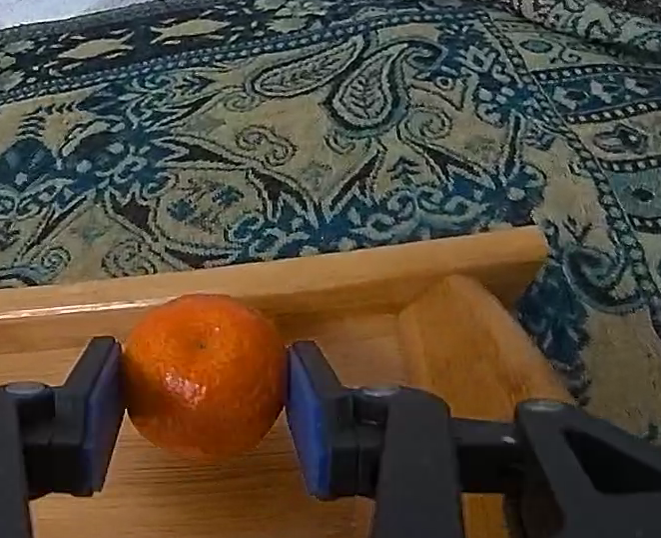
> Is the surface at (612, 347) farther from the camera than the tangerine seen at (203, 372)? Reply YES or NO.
YES
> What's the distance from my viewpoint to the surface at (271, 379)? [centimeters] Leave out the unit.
14.0
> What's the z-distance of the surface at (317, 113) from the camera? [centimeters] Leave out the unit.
28.7
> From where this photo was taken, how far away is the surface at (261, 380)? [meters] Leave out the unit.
0.138
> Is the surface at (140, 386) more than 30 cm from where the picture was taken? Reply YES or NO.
NO
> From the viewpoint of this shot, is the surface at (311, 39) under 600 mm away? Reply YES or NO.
YES
